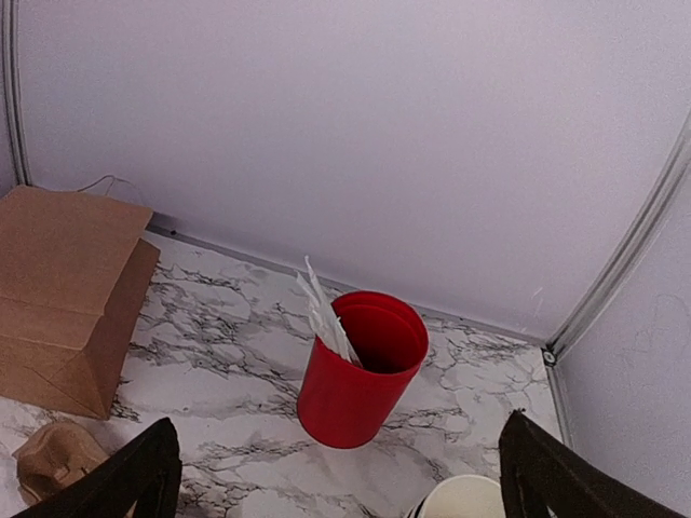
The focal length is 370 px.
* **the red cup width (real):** 9 cm
